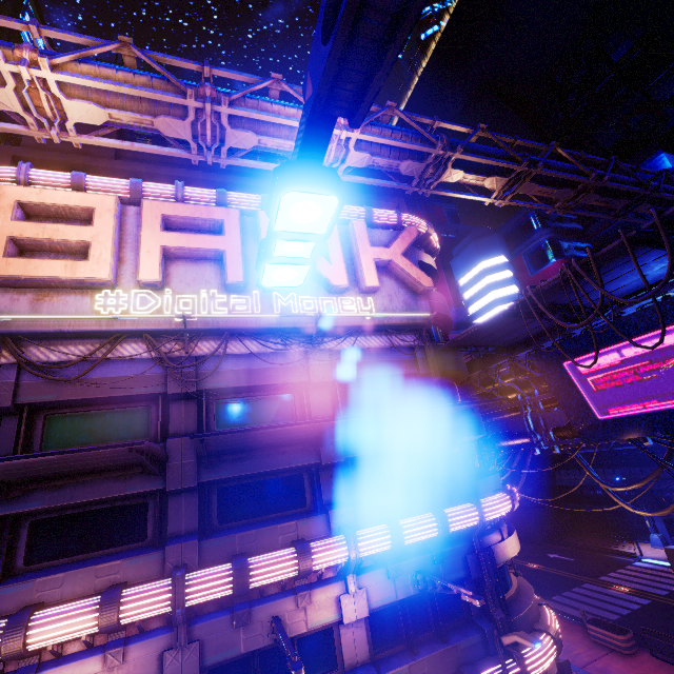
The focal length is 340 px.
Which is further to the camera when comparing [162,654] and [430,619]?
[430,619]

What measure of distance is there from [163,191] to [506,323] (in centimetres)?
1456

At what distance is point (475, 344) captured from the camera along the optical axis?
51.6 ft

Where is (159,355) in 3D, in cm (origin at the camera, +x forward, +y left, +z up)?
(1153, 607, -63)

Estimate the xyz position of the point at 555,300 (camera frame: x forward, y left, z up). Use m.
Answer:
(11.87, -7.70, 1.28)

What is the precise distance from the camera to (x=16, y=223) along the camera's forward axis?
10281 mm

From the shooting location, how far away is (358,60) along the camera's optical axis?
2.78 ft

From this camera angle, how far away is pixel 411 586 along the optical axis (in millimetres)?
11555

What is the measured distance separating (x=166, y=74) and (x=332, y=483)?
15.2m

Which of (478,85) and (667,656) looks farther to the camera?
(478,85)

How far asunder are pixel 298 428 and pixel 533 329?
37.4ft

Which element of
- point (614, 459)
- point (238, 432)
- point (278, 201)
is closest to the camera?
point (278, 201)

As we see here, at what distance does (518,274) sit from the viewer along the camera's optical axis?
48.6m

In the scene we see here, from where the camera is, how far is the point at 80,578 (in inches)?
356

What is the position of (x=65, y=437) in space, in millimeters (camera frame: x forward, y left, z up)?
(10664, 8581, -3183)

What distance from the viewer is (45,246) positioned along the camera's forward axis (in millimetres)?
10633

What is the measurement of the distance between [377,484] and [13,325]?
13.1 m

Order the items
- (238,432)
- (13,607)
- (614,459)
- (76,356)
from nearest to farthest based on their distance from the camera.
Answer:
(238,432)
(13,607)
(76,356)
(614,459)

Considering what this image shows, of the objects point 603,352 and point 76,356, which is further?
point 603,352

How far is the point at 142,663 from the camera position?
880 cm

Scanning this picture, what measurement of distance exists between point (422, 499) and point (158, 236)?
13536mm

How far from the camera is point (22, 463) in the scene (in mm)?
7043

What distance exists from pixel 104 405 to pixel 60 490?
261 centimetres
